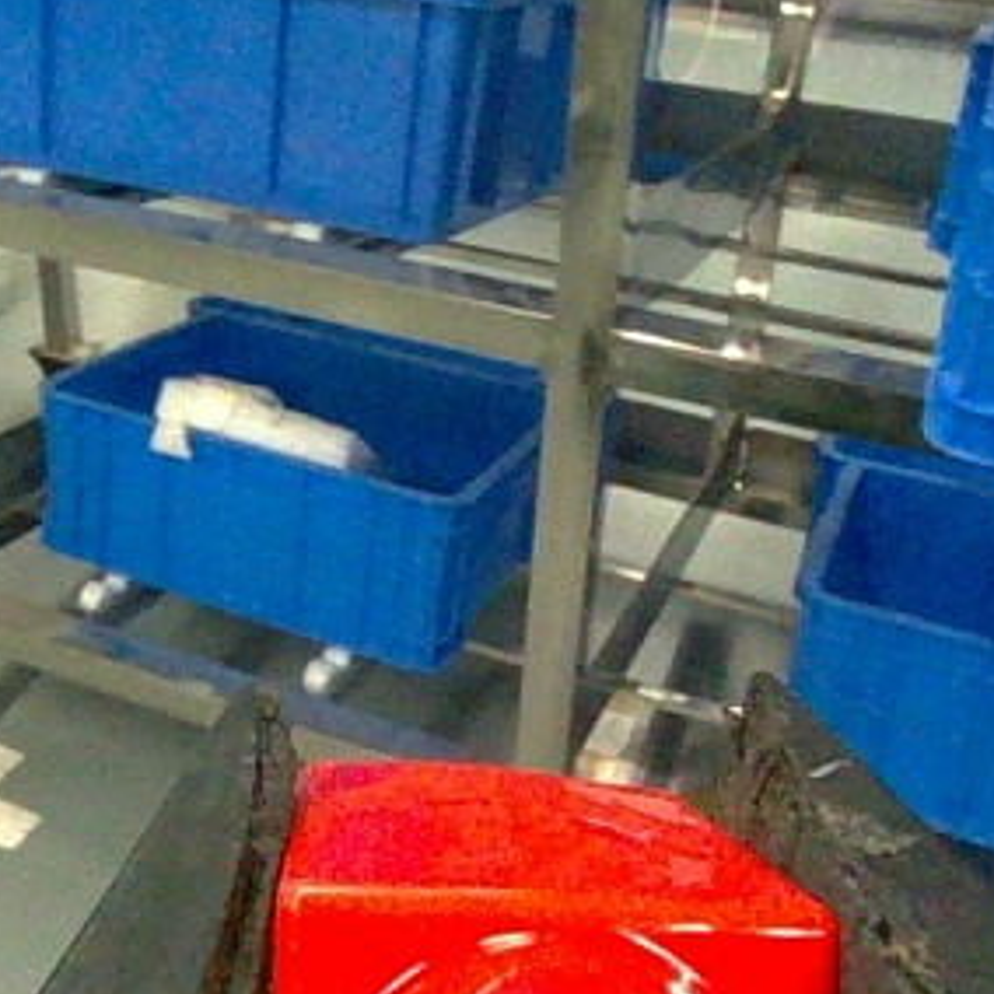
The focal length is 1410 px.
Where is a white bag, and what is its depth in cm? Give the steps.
Pixel: (264, 425)
Opposite edges: (155, 412), (354, 432)
Apparent size = sqrt((354 - 155)**2 + (432 - 412)**2) = 200 px
True size ~ 17.3 cm
Depth = focal length * true size / apparent size = 1410 * 17.3 / 200 = 122.0 cm
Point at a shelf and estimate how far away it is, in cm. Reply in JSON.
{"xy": [607, 141], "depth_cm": 80.2}
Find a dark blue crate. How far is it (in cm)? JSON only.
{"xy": [243, 68], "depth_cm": 95.9}
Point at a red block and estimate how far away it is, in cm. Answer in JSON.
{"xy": [547, 964], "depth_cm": 7.4}
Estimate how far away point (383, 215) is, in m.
0.96
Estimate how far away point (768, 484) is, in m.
1.67
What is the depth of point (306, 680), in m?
1.20
